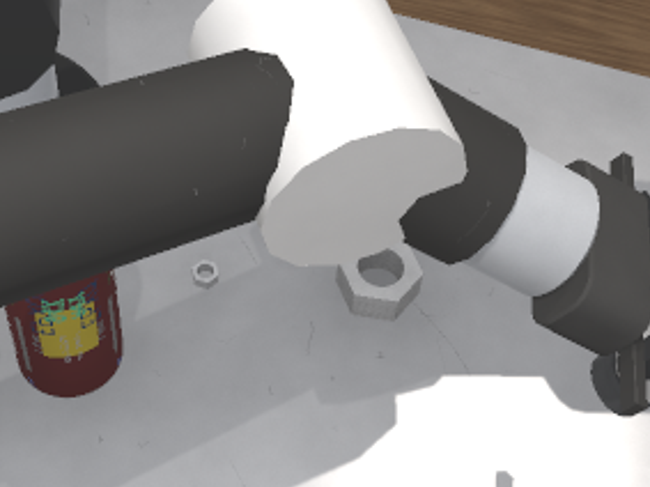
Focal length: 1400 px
Checking: how far is the spot at (630, 212) from my camera right now?
A. 224.5 centimetres B. 111.0 centimetres C. 54.8 centimetres
Answer:
C
Can you see whether the nut at (380, 297) or the spot at (24, 178) is farther from the camera?
A. the spot at (24, 178) B. the nut at (380, 297)
Answer:
B
At what distance from the camera does the spot at (320, 366) appear?
A. 116.4 centimetres B. 26.6 centimetres C. 43.5 centimetres D. 71.2 centimetres
Answer:
D
Estimate the distance from the camera to the spot at (375, 173).
A. 46.5 centimetres B. 8.8 centimetres C. 15.3 centimetres D. 26.7 centimetres
Answer:
A
In terms of depth, which comes first from the camera: the spot at (616, 33) or the spot at (380, 327)?
A. the spot at (616, 33) B. the spot at (380, 327)
Answer:
B
What is the distance between the spot at (343, 274) and the spot at (24, 178), measured point to point?
A. 23.3 centimetres B. 66.5 centimetres C. 46.9 centimetres D. 33.1 centimetres
Answer:
D
I want to know how far the spot at (343, 274) is from the camera.
A. 40.4 centimetres B. 72.2 centimetres
Answer:
B
